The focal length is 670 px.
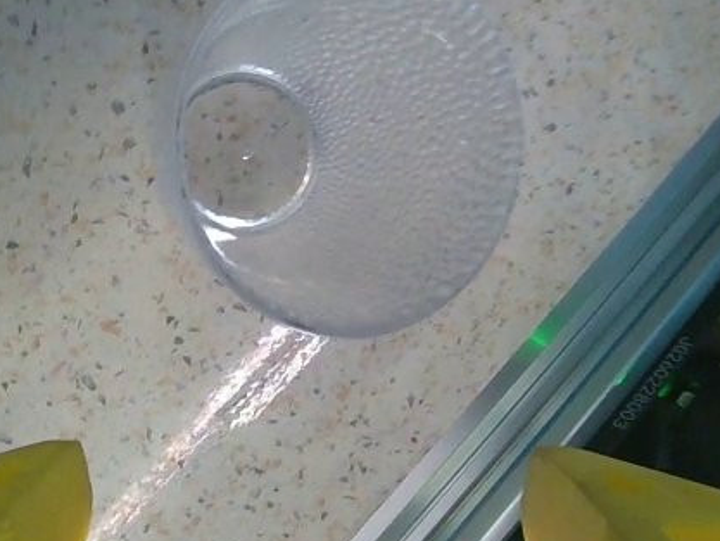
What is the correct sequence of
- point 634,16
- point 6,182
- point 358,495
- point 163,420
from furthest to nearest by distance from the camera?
point 634,16, point 358,495, point 163,420, point 6,182

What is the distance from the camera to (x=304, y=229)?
195mm

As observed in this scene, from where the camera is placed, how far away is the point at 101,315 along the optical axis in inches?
7.19

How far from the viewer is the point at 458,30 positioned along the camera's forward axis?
0.453ft

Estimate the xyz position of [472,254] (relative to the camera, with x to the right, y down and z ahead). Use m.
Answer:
(0.023, -0.003, 0.143)

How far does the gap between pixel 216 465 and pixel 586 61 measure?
0.618ft

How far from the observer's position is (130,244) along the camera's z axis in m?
0.183

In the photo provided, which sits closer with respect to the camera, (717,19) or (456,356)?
(456,356)

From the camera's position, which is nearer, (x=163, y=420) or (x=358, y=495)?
(x=163, y=420)

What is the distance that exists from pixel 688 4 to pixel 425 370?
0.574ft

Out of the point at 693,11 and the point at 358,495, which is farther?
the point at 693,11

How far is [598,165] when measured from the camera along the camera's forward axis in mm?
255

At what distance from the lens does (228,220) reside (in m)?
0.194

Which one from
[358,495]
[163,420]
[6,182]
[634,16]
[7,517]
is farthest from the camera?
[634,16]

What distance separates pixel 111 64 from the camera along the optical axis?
0.174m

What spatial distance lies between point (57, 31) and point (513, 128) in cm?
11.9

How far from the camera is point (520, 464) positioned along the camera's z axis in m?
0.258

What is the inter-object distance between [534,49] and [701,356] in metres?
0.141

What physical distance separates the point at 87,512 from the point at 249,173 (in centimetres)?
11.9

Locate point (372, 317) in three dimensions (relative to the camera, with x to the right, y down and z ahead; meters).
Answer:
(0.002, 0.009, 0.134)

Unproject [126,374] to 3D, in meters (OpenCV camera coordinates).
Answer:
(-0.067, 0.030, 0.188)

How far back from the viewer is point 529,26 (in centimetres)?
23.3

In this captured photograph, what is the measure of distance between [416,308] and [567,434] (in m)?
0.157
